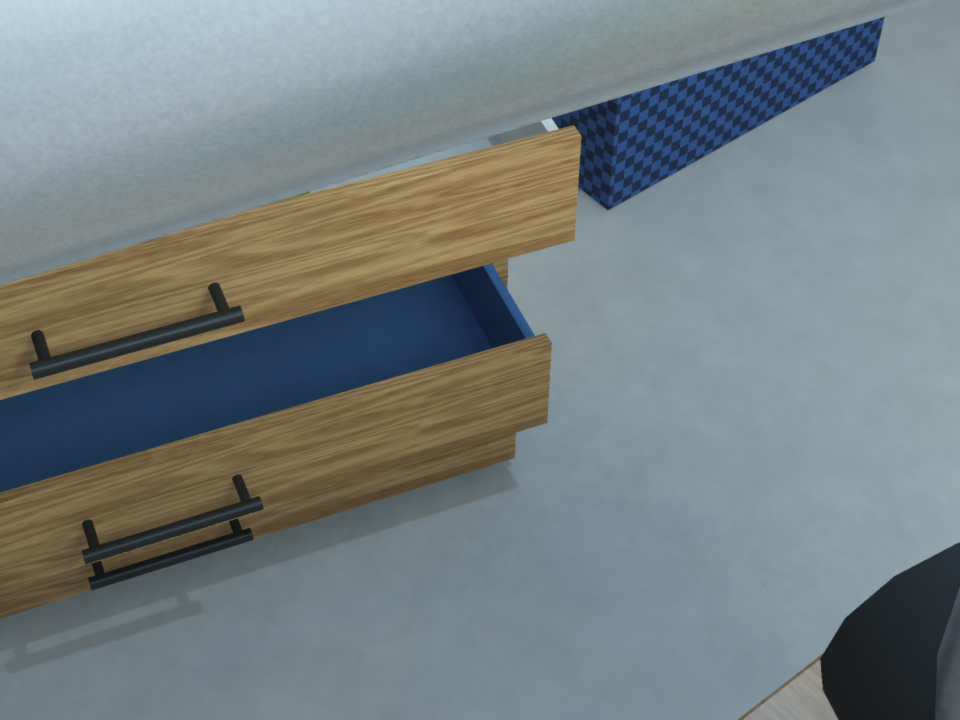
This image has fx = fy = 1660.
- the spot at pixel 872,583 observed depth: 142.1 centimetres
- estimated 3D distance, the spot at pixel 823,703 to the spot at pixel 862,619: 14.7 centimetres
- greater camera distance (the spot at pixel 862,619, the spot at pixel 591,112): the spot at pixel 591,112
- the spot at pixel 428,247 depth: 113.3 centimetres
